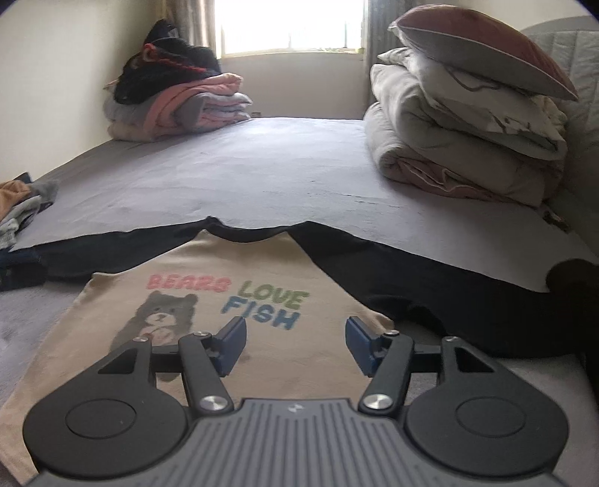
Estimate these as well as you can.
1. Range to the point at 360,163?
Around 27.4 inches.
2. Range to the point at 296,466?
Around 1.6 inches.
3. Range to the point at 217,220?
Around 16.8 inches.
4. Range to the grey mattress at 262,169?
Around 26.2 inches.
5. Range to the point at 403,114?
Around 18.9 inches.
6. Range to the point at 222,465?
Around 1.5 inches.
